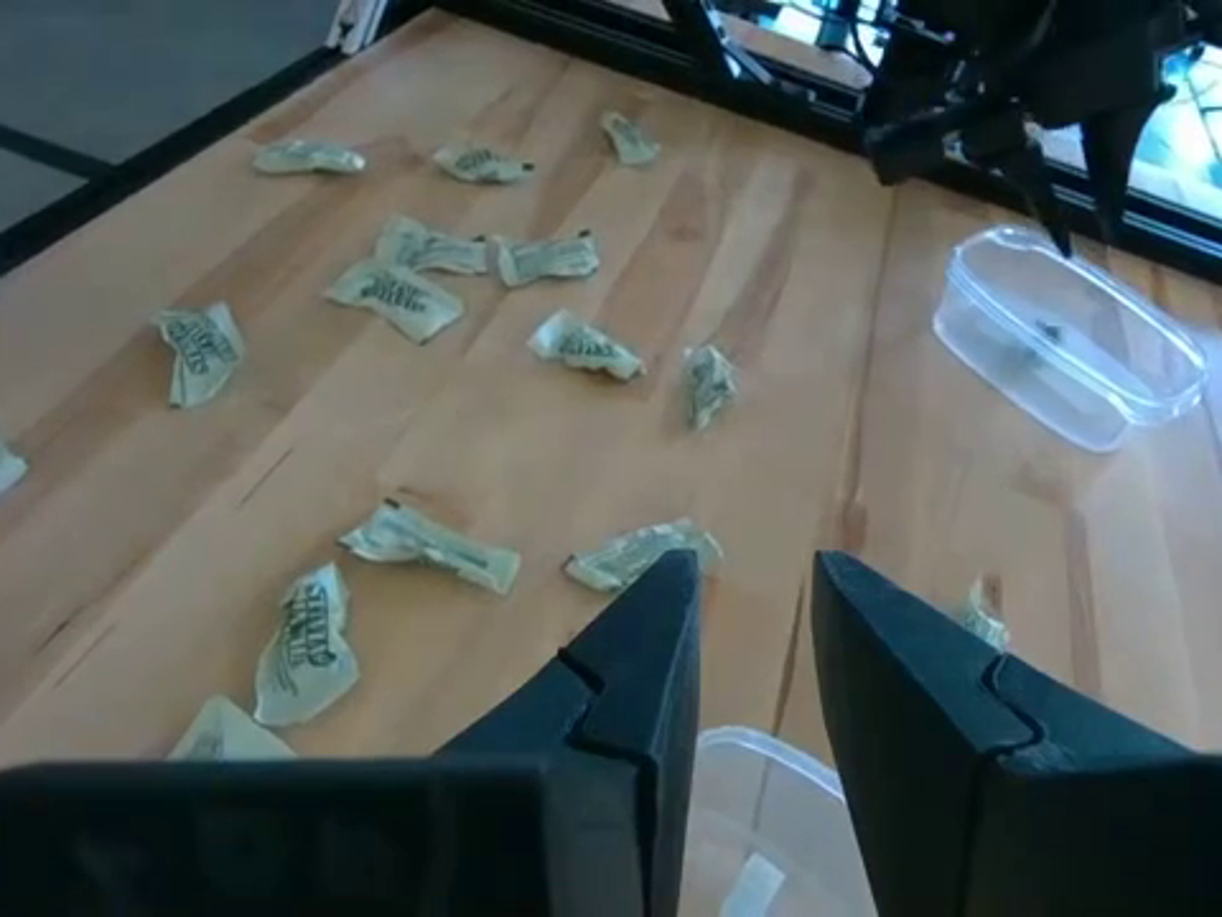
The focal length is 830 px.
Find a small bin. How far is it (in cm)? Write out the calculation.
Location: (1042, 322)
Edges: (949, 258), (1171, 416)
Apparent size = √((1171 - 949)² + (416 - 258)²) = 272 px
Physical size ≈ 14.1 cm
Distance = focal length · physical size / apparent size = 830 · 14.1 / 272 = 43.0 cm
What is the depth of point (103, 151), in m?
0.427
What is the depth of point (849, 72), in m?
0.672
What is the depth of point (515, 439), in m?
0.357
